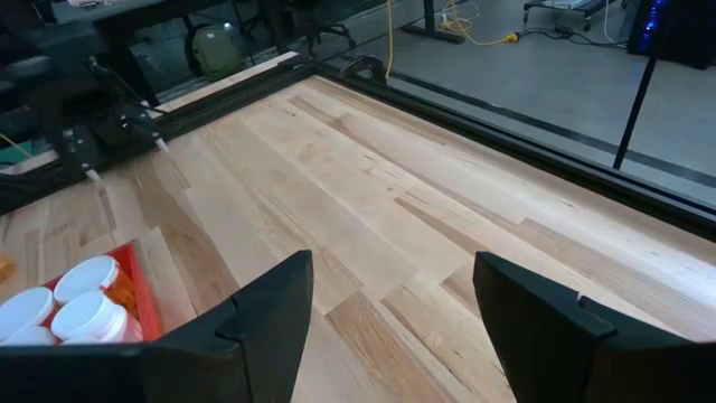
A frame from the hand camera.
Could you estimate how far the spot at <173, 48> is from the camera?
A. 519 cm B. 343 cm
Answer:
B
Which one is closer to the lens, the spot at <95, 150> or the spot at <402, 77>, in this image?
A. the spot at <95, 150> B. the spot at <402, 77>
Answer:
A
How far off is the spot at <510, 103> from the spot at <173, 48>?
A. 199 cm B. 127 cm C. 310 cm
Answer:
C
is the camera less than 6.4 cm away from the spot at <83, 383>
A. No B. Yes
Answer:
B
